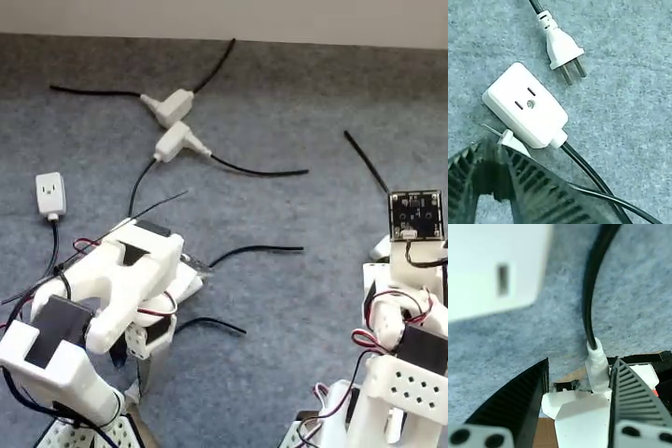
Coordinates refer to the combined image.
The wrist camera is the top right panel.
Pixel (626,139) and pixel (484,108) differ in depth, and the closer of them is pixel (484,108).
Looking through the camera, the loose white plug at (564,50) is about 23.0cm away.
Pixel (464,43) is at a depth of 21.9cm.
